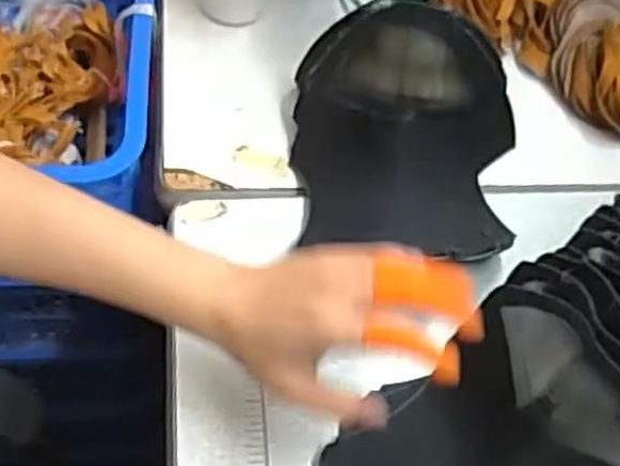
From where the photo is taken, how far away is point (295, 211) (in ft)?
2.04

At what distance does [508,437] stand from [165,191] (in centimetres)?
31.1

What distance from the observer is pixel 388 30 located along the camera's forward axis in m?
0.56

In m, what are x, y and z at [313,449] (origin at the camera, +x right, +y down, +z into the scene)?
(0.002, 0.134, 0.502)

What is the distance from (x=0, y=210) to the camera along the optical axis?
438 millimetres

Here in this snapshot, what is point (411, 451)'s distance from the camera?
47.8 cm

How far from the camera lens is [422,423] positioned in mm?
488

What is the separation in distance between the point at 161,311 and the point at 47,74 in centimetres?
42.1

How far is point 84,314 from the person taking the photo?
0.78 m

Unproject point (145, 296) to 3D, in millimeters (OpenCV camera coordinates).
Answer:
(-93, 36, 457)

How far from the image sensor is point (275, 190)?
2.062 ft

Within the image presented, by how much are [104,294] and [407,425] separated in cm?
19.7

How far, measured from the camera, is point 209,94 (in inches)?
27.12

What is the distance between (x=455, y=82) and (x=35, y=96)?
401 mm

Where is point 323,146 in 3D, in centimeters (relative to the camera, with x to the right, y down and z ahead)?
(1.0, -6.6, 62.3)

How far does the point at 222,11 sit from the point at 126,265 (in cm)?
35.1

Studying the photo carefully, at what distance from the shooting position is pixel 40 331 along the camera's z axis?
31.41 inches
